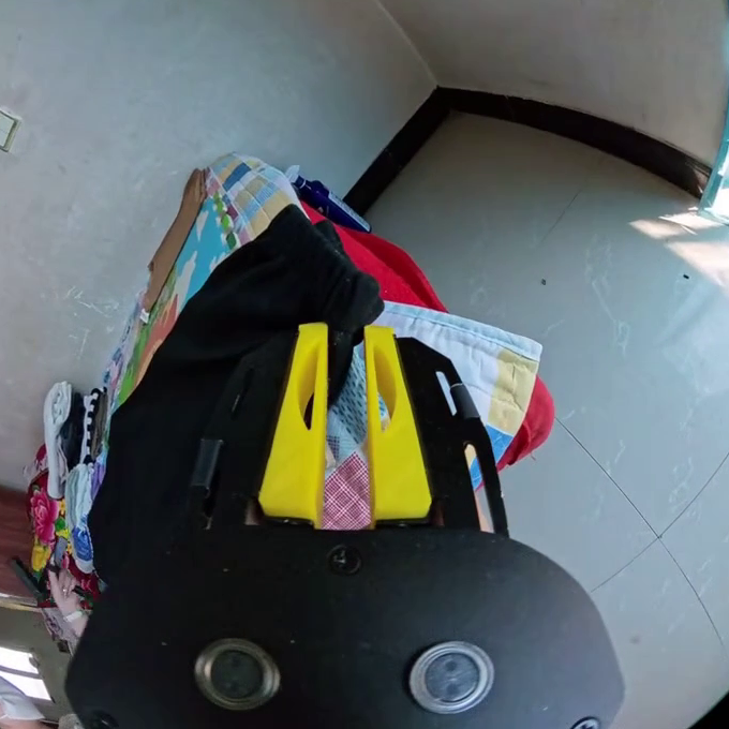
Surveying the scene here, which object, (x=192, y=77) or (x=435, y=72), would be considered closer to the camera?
(x=192, y=77)

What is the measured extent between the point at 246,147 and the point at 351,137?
17.85 inches

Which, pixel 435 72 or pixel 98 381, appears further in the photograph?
pixel 98 381

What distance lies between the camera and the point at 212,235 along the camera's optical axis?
55.8cm

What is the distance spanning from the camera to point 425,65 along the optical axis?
0.921 m

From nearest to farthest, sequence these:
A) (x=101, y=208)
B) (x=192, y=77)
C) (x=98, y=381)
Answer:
1. (x=192, y=77)
2. (x=101, y=208)
3. (x=98, y=381)

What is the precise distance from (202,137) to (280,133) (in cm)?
30.1

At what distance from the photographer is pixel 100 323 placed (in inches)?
40.27

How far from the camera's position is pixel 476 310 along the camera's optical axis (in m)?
0.939

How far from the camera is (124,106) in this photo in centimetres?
54.8

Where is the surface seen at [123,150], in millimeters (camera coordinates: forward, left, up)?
(652, 825, 706)

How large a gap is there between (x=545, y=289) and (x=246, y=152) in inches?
45.39

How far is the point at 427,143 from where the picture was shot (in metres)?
1.220

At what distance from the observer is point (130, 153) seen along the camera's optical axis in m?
0.674

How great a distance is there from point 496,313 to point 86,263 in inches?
60.14

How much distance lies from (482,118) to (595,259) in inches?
35.33

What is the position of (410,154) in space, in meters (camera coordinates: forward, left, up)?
(1.230, -0.236, 1.001)

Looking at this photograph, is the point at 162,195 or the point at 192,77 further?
the point at 162,195

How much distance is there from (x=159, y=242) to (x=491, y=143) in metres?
1.454

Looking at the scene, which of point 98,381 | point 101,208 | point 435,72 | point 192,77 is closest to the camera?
point 192,77

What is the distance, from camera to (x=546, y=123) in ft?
2.669

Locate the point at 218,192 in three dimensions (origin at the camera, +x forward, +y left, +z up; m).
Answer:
(0.658, 0.389, 0.449)

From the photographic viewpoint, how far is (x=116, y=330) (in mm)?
1095
